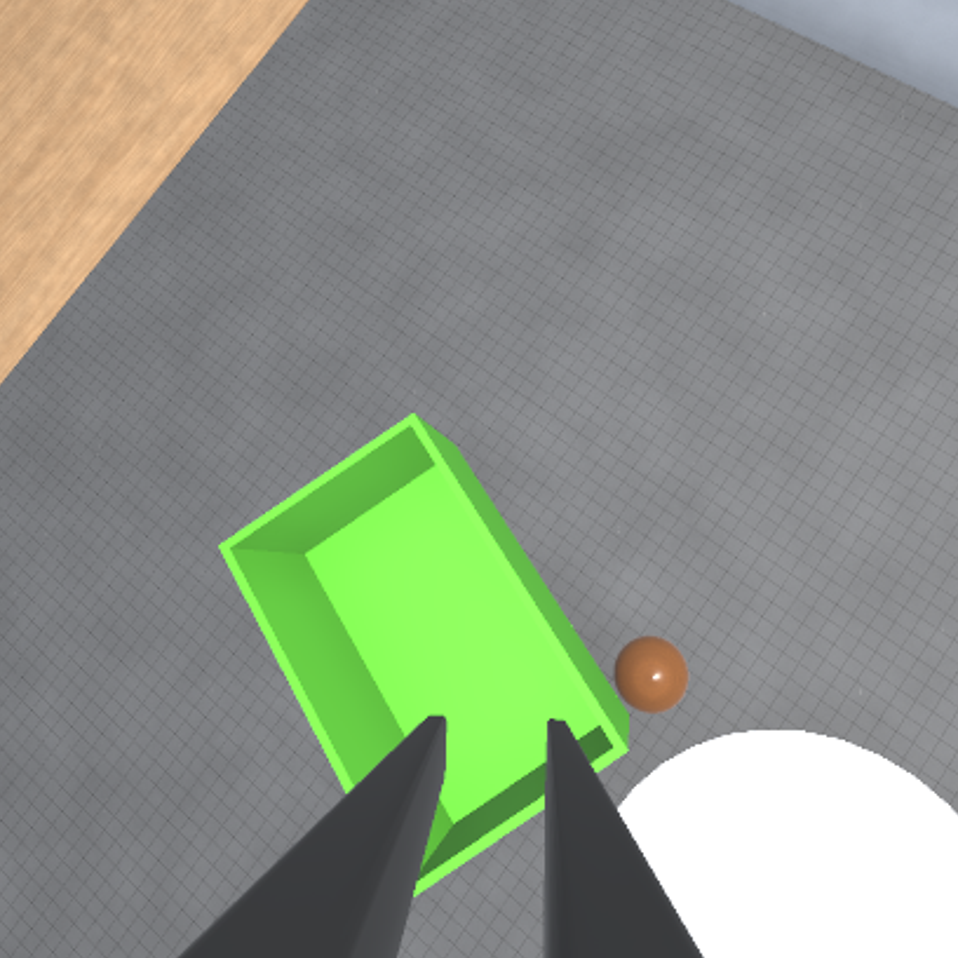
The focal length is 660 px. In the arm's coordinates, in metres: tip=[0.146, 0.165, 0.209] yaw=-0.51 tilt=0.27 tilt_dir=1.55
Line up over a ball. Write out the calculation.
Ball: at (651, 675)
Spot straight below the gripper: (565, 660)
Gap right in the picture: about 0.043 m
Gap up in the picture: about -0.011 m
Picture right, in the arm's axes = (cos(yaw), sin(yaw)) = (cos(-0.51), sin(-0.51)) = (0.873, -0.488)
Picture up, in the arm's axes = (-sin(yaw), cos(yaw)) = (0.488, 0.873)
Move = gap right * picture right + gap up * picture up = 0.043 * (0.873, -0.488) + (-0.011) * (0.488, 0.873) = (0.032, -0.031) m
Target = tip + move = (0.146, 0.165) + (0.032, -0.031) = (0.178, 0.134) m
Distance to move = sqrt(0.032^2 + (-0.031)^2) = 0.045 m
Lined up before moving (within 0.02 m)? 0.045 >= 0.02, so no
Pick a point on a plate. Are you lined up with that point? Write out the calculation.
Plate: at (830, 881)
Spot straight below the gripper: (565, 660)
Gap right in the picture: about 0.142 m
Gap up in the picture: about -0.120 m
Picture right, in the arm's axes = (cos(yaw), sin(yaw)) = (cos(-0.51), sin(-0.51)) = (0.873, -0.488)
Picture up, in the arm's axes = (-sin(yaw), cos(yaw)) = (0.488, 0.873)
Move = gap right * picture right + gap up * picture up = 0.142 * (0.873, -0.488) + (-0.120) * (0.488, 0.873) = (0.065, -0.174) m
Target = tip + move = (0.146, 0.165) + (0.065, -0.174) = (0.211, -0.009) m
Distance to move = sqrt(0.065^2 + (-0.174)^2) = 0.186 m
Lined up (within 0.02 m)? 0.186 >= 0.02, so no
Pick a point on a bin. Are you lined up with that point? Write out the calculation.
Bin: at (423, 635)
Spot straight below the gripper: (565, 660)
Gap right in the picture: about -0.099 m
Gap up in the picture: about 0.001 m
Picture right, in the arm's axes = (cos(yaw), sin(yaw)) = (cos(-0.51), sin(-0.51)) = (0.873, -0.488)
Picture up, in the arm's axes = (-sin(yaw), cos(yaw)) = (0.488, 0.873)
Move = gap right * picture right + gap up * picture up = -0.099 * (0.873, -0.488) + 0.001 * (0.488, 0.873) = (-0.086, 0.049) m
Target = tip + move = (0.146, 0.165) + (-0.086, 0.049) = (0.060, 0.214) m
Distance to move = sqrt((-0.086)^2 + 0.049^2) = 0.099 m
Lined up (within 0.02 m)? 0.099 >= 0.02, so no
